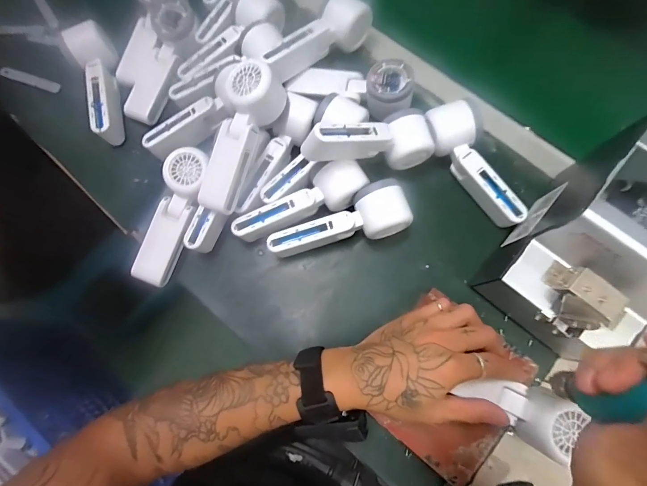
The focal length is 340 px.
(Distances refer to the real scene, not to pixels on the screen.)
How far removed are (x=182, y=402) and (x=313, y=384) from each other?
0.122m

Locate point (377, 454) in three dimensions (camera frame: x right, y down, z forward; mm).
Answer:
(58, 226, 360)

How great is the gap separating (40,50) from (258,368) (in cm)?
55.8

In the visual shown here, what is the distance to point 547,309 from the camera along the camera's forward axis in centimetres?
31.6

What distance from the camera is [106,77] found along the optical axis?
440 millimetres

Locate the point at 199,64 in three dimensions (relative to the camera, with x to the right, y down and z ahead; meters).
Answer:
(-0.160, -0.231, 0.436)

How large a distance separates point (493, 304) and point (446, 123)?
0.218 meters

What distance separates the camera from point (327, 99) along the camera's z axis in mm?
402

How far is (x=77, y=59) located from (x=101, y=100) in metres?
0.068

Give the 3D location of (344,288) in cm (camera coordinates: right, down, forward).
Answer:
(2.6, 5.5, 40.4)

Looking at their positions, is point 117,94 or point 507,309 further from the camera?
point 117,94

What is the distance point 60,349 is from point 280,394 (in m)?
0.830

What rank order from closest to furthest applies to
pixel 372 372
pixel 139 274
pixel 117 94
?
pixel 372 372 → pixel 139 274 → pixel 117 94

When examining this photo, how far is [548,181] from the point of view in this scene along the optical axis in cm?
41.7

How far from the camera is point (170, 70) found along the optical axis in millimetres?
441

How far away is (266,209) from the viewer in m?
0.390

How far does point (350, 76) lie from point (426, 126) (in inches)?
4.78

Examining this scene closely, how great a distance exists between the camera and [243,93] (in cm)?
35.4

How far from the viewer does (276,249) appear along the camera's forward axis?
381 mm

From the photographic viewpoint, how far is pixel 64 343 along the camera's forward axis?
33.02 inches

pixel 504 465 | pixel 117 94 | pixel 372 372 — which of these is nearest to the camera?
pixel 372 372

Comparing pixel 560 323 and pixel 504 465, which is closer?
pixel 560 323
